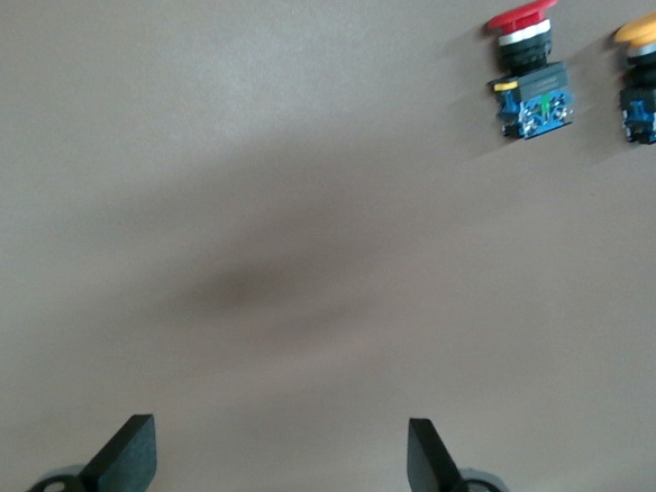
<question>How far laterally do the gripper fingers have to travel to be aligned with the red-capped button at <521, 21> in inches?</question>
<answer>right by 5.5</answer>
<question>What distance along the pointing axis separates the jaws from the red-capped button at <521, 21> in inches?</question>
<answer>4.9</answer>
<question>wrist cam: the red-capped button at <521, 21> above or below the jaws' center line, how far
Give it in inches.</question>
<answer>up by 7.9</answer>
